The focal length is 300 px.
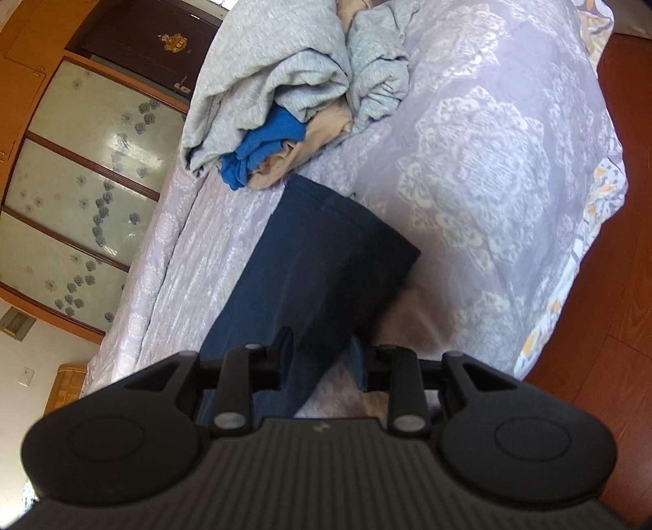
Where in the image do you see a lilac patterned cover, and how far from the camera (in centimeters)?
(489,171), 14.0 centimeters

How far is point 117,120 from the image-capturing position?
1724 mm

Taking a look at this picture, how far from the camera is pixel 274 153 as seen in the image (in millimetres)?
284

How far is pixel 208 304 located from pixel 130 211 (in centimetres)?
209.1

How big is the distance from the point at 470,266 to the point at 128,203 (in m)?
2.446

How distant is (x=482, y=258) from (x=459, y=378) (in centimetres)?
8.9

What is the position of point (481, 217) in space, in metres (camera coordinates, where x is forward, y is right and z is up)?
(0.140, 0.090, 0.025)

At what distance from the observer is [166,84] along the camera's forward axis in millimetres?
1790

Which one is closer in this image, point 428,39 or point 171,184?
point 428,39

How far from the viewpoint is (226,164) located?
33.5cm

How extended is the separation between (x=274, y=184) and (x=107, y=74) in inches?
88.54

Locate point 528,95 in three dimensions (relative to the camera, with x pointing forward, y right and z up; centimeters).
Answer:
(12.7, 13.5, 10.4)

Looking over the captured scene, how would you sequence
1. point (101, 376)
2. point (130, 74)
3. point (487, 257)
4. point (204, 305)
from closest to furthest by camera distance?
point (487, 257) → point (204, 305) → point (101, 376) → point (130, 74)

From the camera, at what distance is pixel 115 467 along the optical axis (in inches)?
1.48

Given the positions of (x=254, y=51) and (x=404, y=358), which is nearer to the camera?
(x=404, y=358)

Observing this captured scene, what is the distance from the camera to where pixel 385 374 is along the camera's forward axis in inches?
3.51

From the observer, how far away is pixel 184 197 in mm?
951

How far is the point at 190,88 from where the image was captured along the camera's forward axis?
1892 mm
